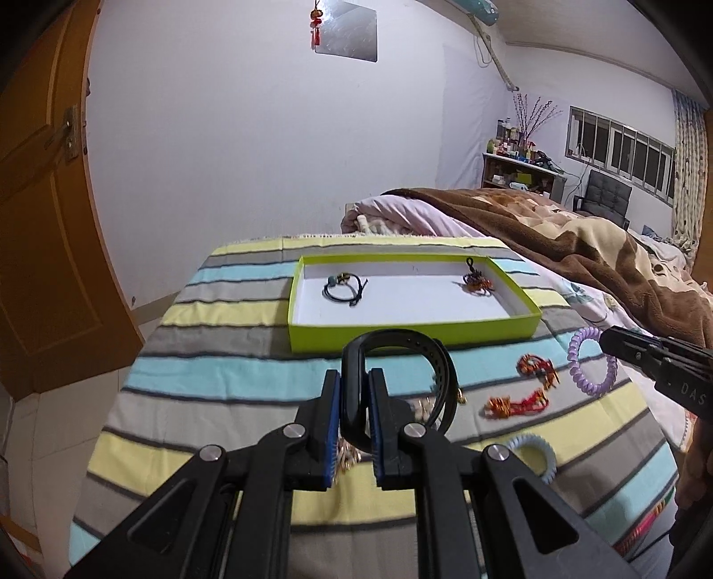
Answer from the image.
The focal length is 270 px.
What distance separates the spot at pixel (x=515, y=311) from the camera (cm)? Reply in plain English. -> It's roughly 30.7 cm from the lens.
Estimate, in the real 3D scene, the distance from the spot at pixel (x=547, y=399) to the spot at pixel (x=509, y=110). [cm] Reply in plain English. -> roughly 291.0 cm
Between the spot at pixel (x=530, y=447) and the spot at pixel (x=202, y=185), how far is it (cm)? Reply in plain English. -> That's roughly 131.6 cm.
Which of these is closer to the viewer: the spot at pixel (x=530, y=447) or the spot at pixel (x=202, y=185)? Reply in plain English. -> Pretty sure it's the spot at pixel (x=530, y=447).
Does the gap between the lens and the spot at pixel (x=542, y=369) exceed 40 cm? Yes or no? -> No.
